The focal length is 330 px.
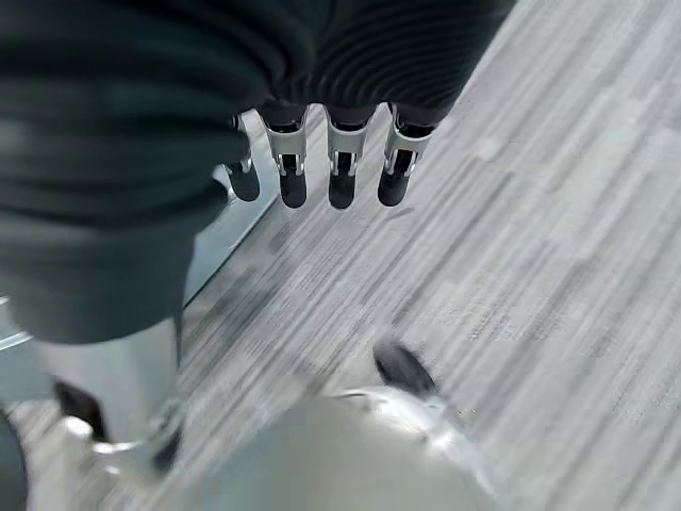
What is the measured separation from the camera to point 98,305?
0.210 ft

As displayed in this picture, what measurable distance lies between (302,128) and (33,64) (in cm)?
9.5

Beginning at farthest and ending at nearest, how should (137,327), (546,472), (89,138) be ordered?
(546,472), (137,327), (89,138)

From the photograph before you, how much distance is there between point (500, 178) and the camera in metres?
0.627

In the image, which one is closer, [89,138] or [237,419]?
[89,138]

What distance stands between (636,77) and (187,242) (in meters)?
0.922

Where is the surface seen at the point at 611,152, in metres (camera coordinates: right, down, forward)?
(0.521, -0.217, 0.600)

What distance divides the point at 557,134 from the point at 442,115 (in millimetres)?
716

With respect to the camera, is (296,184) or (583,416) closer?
(296,184)

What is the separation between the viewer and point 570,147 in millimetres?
617

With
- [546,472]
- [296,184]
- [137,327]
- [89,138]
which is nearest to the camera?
[89,138]

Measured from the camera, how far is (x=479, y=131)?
2.169 ft

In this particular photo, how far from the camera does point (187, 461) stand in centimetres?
59.1

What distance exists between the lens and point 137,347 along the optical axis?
0.248ft

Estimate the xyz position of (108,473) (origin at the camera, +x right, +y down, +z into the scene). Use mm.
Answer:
(-397, 370, 613)

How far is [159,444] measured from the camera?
0.146m

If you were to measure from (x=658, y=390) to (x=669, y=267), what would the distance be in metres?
0.198

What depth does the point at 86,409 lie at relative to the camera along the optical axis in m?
0.115

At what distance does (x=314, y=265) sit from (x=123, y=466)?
51.4 centimetres

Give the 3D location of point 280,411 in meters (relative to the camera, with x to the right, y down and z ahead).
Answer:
(-0.076, 0.244, 0.584)

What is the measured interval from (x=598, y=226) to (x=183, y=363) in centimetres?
78.9

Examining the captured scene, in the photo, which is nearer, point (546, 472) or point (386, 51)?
point (386, 51)

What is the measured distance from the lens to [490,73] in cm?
69.1
